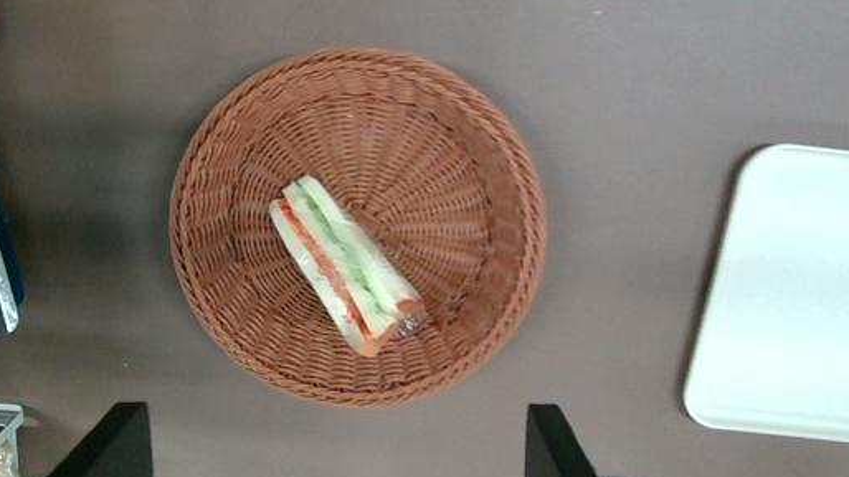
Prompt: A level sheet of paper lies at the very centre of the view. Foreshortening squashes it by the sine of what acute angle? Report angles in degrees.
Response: 72

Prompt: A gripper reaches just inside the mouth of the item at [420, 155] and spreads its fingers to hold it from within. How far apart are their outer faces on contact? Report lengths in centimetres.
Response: 27.5

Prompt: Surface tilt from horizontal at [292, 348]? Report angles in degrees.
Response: 50

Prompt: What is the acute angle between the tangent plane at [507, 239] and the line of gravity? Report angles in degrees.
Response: 28

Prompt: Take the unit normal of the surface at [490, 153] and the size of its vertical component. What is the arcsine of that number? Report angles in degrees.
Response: 28

